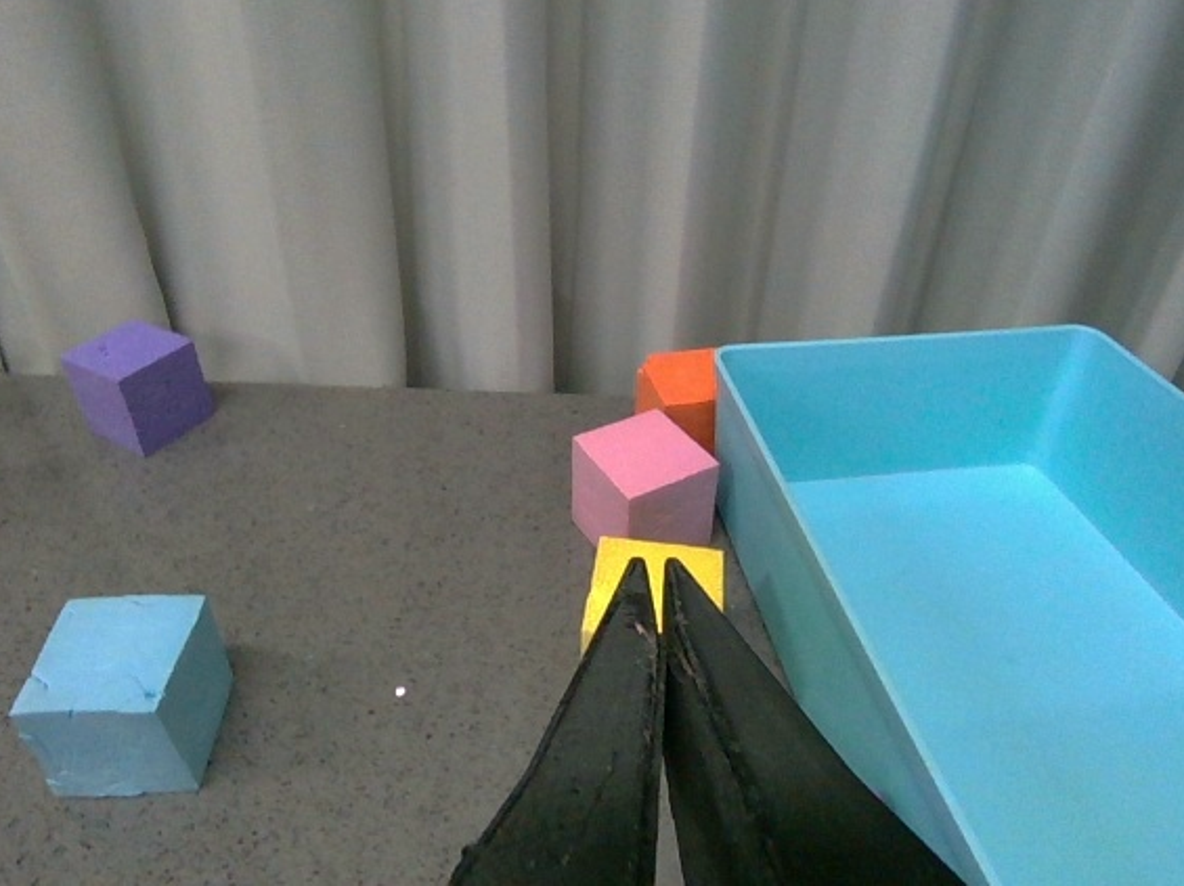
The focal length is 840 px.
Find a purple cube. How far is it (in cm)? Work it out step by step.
Pixel: (137, 382)
Edges: (83, 414), (197, 360)
Span in the image = sqrt((197 - 83)^2 + (414 - 360)^2) = 126 px
Real span: about 8.5 cm
Depth = focal length * real span / span in the image = 840 * 8.5 / 126 = 56.7 cm
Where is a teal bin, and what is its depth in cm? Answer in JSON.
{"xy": [979, 524], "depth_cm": 49.9}
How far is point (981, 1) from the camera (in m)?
0.499
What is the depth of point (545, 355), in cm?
63.0
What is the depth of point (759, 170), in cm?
58.6
